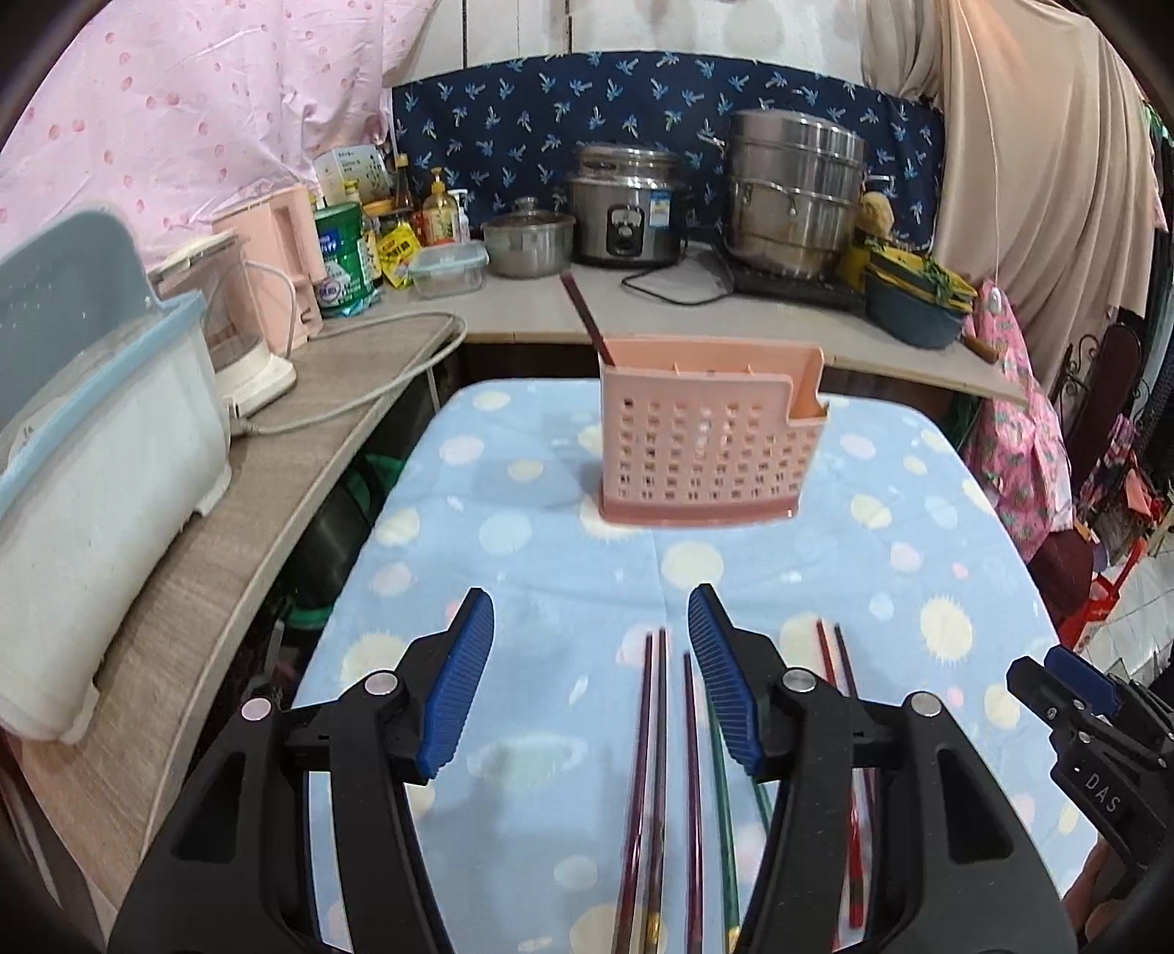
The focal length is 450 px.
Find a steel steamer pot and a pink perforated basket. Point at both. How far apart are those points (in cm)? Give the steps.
Steel steamer pot: at (792, 166), depth ≈ 57.6 cm
Pink perforated basket: at (711, 425), depth ≈ 31.8 cm
Offset in the image plane ≈ 55.2 cm
Depth offset = 57.6 - 31.8 = 25.8 cm
Total distance = √(offset in the image plane² + depth offset²) = √(55.2² + 25.8²) = 60.9 cm
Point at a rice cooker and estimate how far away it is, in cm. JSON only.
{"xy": [625, 190], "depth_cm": 72.1}
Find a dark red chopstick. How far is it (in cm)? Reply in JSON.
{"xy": [690, 753], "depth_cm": 23.7}
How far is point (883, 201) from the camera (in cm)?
67.6
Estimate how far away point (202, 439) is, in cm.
27.3
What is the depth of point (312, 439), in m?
0.383
